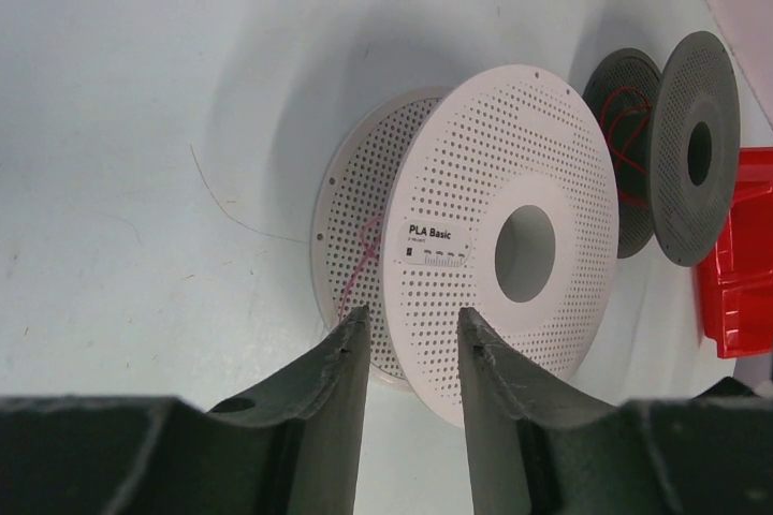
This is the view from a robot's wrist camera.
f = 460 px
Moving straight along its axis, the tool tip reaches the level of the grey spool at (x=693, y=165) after 25 centimeters.
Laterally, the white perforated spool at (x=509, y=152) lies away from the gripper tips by 5 centimeters right.
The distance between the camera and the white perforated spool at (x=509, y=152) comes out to 23 centimeters.
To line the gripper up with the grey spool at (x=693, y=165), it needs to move 25 centimeters right.
